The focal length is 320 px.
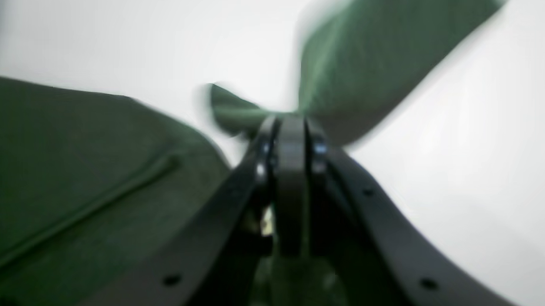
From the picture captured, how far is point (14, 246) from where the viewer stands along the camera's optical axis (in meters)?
0.309

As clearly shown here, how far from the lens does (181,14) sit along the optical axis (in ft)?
0.828

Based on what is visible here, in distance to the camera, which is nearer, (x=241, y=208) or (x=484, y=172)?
(x=241, y=208)

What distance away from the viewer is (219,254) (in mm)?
64

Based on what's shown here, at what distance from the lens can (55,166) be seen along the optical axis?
0.296 metres

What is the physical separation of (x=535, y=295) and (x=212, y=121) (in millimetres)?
239

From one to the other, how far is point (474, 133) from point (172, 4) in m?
0.232

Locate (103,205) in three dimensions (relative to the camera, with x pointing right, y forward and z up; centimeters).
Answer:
(-14.0, 27.8, -4.4)

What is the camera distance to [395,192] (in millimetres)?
203

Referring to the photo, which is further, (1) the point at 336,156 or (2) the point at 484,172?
(2) the point at 484,172

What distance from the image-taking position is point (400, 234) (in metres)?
0.065

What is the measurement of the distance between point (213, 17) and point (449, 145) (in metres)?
0.187

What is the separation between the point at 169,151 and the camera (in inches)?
10.16

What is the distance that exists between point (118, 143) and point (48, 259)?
12.8cm

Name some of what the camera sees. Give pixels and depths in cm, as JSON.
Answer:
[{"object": "t-shirt", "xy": [39, 167], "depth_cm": 30.1}]

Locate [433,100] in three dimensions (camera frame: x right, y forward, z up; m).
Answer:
(0.101, 0.196, 0.033)

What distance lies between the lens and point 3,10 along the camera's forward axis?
1.026ft

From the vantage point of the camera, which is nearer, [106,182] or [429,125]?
[429,125]
